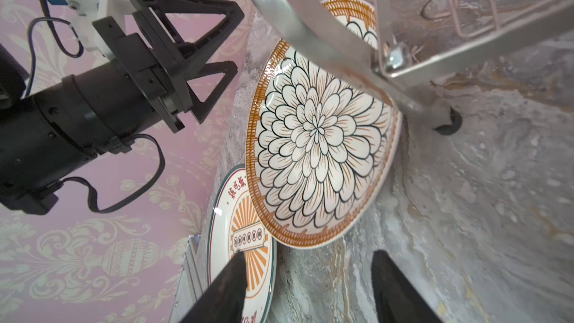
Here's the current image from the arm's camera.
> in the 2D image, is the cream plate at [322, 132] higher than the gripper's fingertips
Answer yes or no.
yes
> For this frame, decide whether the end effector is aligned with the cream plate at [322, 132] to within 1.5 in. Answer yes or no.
yes
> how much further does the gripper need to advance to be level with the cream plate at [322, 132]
14.1 cm
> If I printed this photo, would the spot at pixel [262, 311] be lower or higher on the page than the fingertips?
lower
